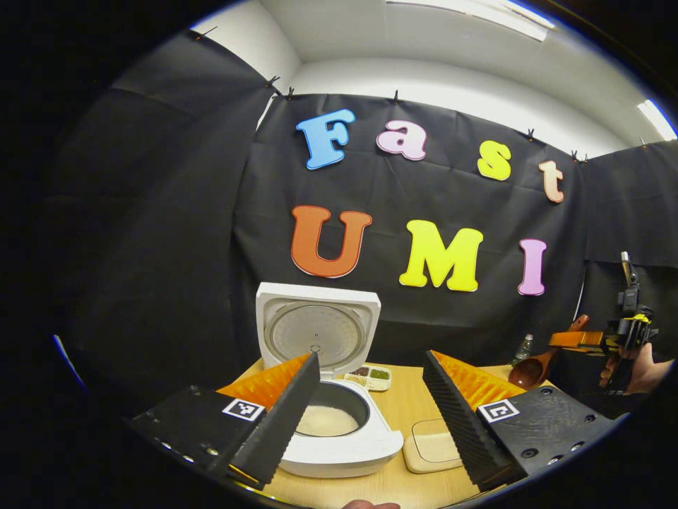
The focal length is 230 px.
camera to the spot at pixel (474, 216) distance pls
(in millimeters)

approx. 858 millimeters

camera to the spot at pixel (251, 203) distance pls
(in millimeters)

approx. 945 millimeters

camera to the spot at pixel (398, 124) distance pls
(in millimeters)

approx. 895 millimeters

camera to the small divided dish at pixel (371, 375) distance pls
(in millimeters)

approx. 603 millimeters

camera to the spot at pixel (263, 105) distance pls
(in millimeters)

approx. 820 millimeters

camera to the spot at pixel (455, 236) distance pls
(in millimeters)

approx. 874 millimeters

